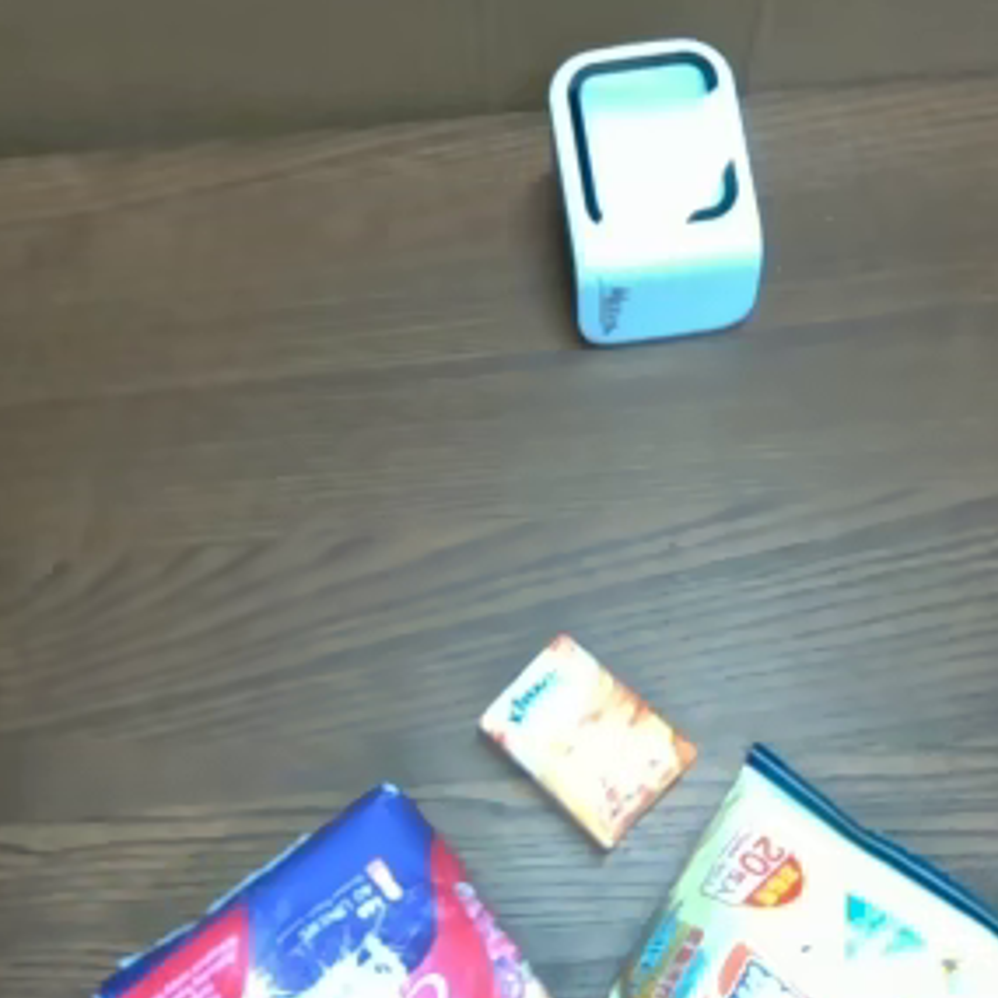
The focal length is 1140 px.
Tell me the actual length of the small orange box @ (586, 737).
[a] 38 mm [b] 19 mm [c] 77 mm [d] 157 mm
c
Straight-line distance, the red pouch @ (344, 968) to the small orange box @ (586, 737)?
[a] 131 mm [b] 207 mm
a
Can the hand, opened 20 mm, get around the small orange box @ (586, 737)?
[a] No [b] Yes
a
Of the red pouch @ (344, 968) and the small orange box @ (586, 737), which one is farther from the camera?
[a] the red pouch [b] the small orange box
b
